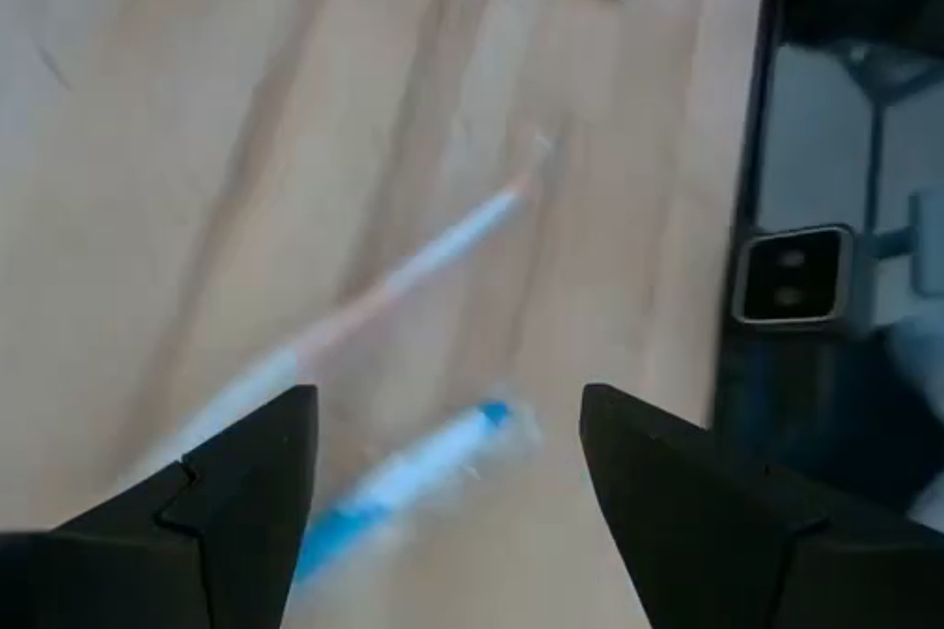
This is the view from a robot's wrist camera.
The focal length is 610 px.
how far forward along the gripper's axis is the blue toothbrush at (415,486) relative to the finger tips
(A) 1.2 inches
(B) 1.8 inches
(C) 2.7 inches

C

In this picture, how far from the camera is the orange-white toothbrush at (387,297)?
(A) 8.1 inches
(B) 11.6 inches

A

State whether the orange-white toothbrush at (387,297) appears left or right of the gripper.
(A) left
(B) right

A

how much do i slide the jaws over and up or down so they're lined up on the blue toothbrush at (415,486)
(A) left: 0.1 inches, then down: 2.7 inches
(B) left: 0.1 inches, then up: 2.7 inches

A

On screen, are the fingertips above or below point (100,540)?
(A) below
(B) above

B

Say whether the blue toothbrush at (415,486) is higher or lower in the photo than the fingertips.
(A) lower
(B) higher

A

